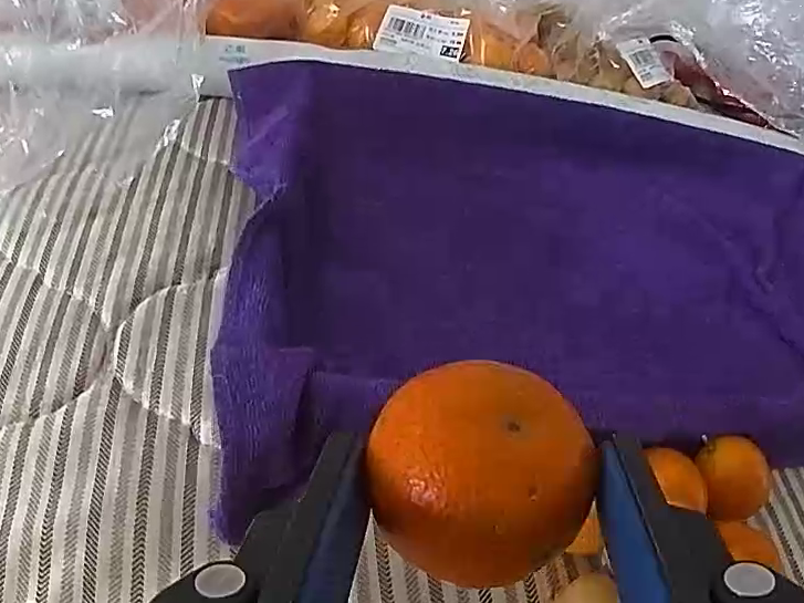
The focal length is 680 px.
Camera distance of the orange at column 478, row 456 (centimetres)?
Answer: 11
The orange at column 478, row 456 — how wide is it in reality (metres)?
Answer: 0.04
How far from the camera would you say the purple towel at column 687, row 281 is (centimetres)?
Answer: 34
